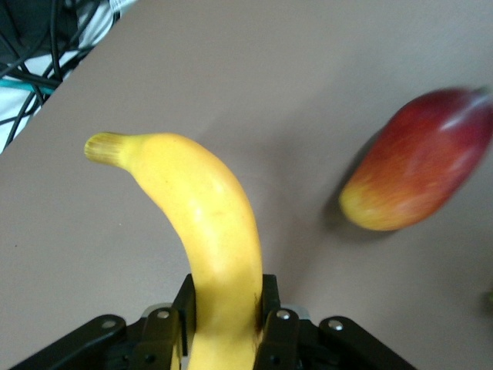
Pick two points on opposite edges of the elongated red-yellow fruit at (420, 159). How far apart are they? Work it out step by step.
True size ≈ 11.6 cm
Endpoints: (371, 229), (471, 89)
Size in pixels = √((471 − 371)² + (229 − 89)²) = 172 px
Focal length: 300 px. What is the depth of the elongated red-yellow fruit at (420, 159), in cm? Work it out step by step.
Distance = focal length × true size ÷ size in pixels = 300 × 11.6 ÷ 172 = 20.2 cm
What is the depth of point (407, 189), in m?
0.195
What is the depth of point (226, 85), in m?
0.272
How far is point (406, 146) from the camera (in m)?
0.195
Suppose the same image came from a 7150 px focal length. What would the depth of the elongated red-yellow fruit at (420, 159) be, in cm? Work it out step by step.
Distance = focal length × true size ÷ size in pixels = 7150 × 11.6 ÷ 172 = 482.2 cm
